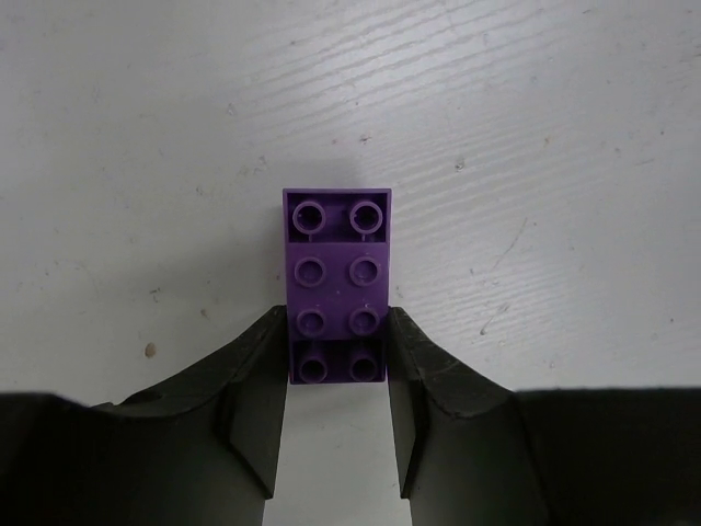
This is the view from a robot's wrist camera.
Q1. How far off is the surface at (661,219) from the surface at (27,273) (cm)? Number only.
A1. 23.1

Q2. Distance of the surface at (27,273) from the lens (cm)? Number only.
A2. 14.5

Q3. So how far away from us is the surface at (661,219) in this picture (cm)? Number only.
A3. 16.2

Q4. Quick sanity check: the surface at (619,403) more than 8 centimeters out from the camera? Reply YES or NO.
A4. NO.

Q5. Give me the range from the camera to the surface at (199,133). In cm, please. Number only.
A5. 14.1

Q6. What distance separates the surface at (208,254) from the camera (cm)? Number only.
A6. 15.0

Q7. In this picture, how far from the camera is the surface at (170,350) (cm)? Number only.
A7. 15.6

